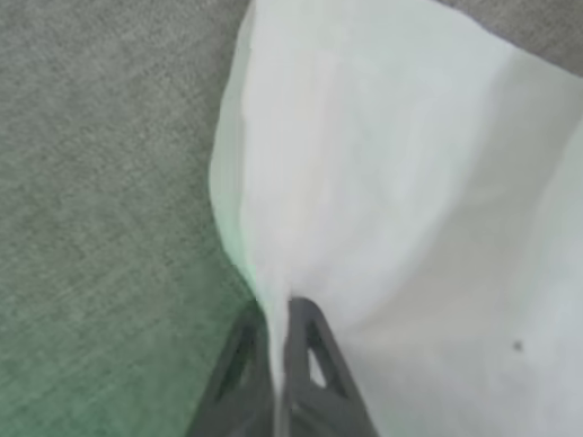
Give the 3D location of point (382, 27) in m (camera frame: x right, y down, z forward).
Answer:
(0.017, -0.036, 0.108)

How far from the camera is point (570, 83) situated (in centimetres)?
11.5

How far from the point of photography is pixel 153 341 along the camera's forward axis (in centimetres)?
9.6

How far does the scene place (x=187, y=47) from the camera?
11.0cm

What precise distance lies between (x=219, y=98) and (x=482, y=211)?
0.054 meters

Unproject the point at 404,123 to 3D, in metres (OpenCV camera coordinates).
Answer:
(0.021, -0.018, 0.104)

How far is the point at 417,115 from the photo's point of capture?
0.106 metres

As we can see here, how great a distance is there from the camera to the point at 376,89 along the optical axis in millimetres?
104

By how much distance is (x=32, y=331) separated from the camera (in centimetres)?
9.3

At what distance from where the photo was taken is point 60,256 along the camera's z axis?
9.6 cm

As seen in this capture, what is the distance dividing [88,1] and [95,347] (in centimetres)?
6.6

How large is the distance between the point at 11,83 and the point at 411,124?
7.4cm

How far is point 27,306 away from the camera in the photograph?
0.307 feet

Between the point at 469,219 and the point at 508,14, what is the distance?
2.08 inches

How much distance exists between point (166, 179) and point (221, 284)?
2.2cm

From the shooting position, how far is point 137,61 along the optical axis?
4.25 inches

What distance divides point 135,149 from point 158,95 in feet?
0.038

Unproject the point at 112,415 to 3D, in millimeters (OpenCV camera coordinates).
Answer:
(-30, 34, 92)
